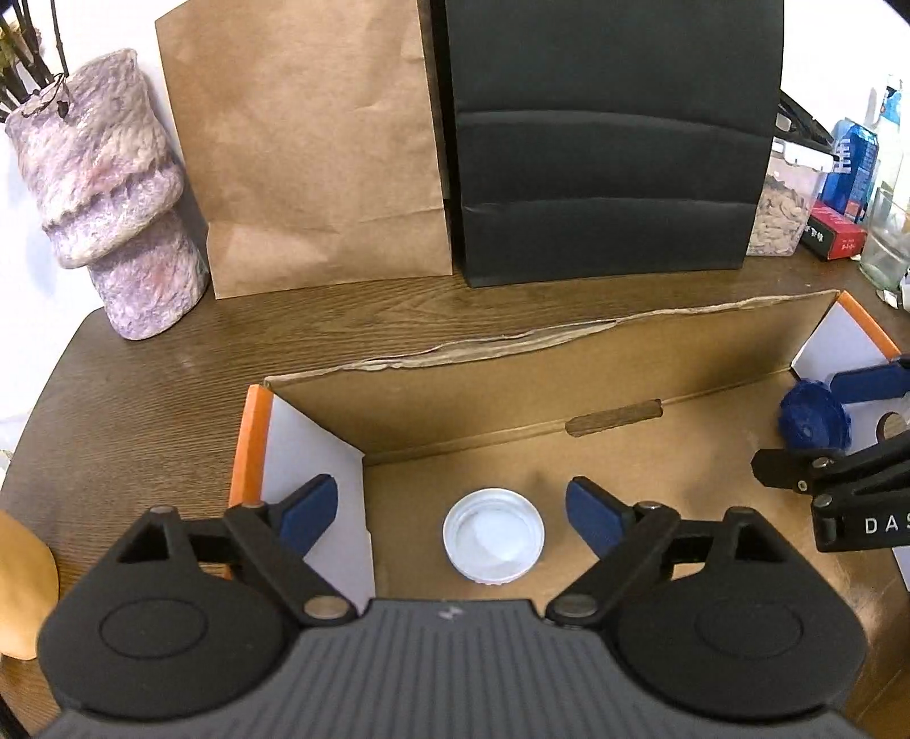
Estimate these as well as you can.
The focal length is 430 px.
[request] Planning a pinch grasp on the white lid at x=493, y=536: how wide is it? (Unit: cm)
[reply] 4.1 cm.
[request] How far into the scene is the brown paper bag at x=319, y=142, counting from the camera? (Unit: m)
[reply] 0.248 m.
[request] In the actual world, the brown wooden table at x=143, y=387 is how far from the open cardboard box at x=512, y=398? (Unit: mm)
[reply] 271 mm.
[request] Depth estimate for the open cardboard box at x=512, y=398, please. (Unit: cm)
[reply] 19.2 cm.
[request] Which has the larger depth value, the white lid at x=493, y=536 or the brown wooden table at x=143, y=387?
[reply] The brown wooden table.
